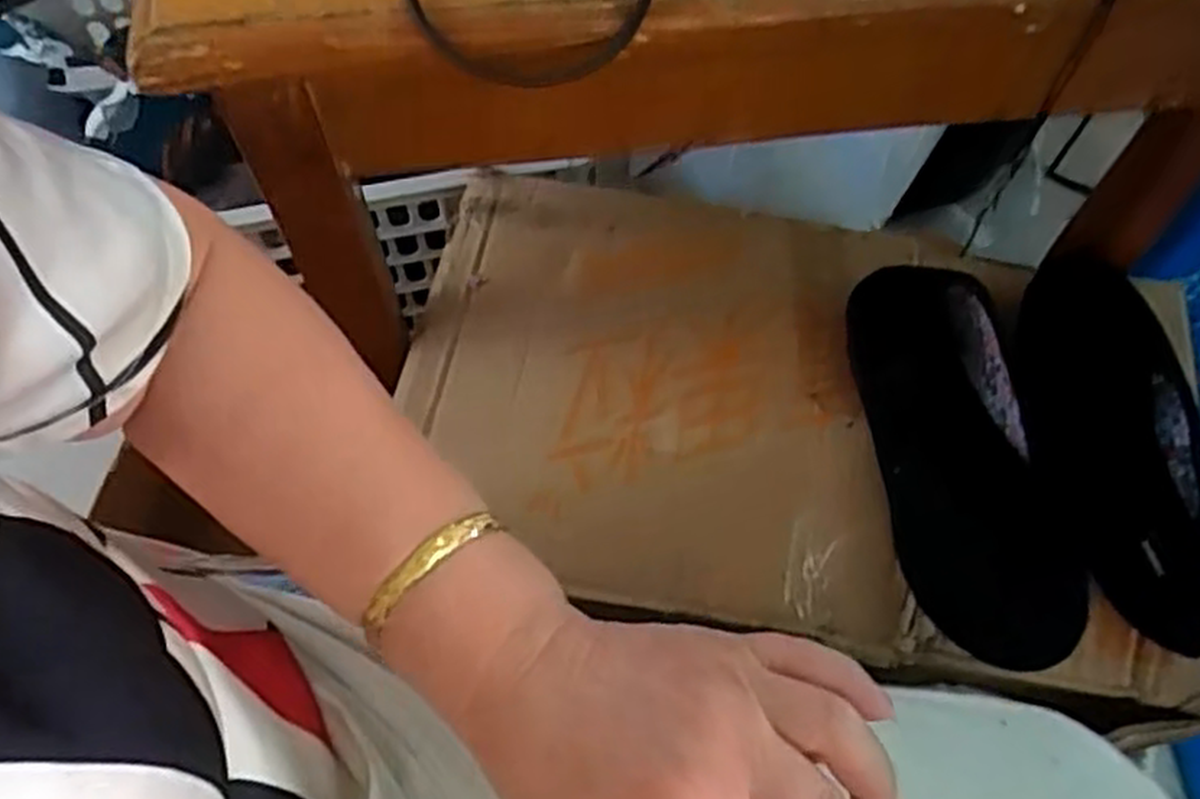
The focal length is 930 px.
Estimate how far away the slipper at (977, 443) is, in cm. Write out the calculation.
Opposite edges: (887, 267), (1029, 672)
True size parallel to the image plane ≈ 26.8 cm
Size in the image = √((1029 - 887)² + (672 - 267)²) = 429 px
Depth = focal length × true size / size in the image = 930 × 26.8 / 429 = 58.1 cm
